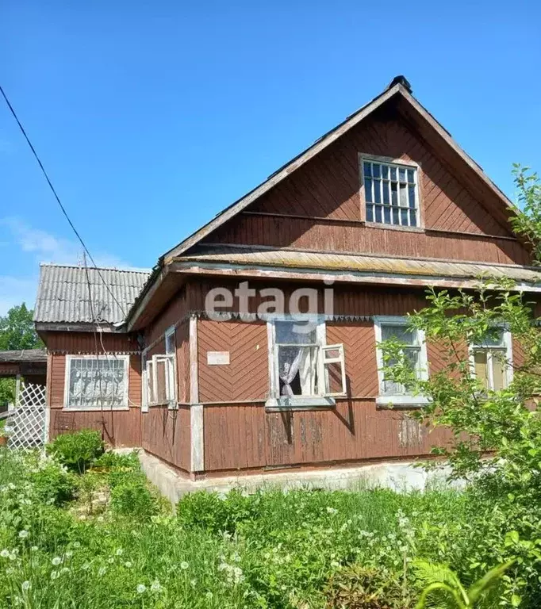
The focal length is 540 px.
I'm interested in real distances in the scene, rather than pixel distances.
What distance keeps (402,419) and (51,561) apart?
21.7 ft

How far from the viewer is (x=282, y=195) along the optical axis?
9281 millimetres

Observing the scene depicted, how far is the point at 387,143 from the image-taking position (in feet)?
34.2

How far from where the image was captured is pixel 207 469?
25.4 ft

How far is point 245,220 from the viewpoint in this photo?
351 inches

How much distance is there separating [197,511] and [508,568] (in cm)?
391

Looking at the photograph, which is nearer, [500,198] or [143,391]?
[500,198]

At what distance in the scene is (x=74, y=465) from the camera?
1184 centimetres

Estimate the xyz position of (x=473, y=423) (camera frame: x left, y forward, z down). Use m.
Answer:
(-1.23, 3.25, 0.72)

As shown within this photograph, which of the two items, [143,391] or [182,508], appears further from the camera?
[143,391]

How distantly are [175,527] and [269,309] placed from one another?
12.4ft

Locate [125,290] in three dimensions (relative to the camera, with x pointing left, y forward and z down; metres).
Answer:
(4.51, 16.69, -0.43)

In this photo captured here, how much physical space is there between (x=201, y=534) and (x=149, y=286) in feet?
14.9

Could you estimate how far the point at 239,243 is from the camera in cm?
882

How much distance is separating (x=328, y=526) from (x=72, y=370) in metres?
10.0

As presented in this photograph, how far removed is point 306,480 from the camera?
8.09 m

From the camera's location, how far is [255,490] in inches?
304

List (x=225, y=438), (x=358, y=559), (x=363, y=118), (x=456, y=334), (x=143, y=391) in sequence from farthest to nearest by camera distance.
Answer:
(x=143, y=391)
(x=363, y=118)
(x=225, y=438)
(x=358, y=559)
(x=456, y=334)

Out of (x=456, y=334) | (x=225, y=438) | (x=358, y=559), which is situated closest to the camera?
(x=456, y=334)

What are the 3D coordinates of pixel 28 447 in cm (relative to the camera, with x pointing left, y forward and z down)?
(628, 1391, 372)

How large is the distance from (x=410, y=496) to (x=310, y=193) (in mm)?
5243

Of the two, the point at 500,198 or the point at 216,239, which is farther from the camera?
the point at 500,198

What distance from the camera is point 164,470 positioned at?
9430mm
